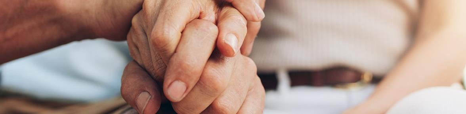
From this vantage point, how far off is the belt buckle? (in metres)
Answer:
1.002 m
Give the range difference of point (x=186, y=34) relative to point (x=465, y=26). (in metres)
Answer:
-0.289 m
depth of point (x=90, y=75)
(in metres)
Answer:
1.001 m
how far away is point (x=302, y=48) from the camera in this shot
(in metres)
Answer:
1.017 m
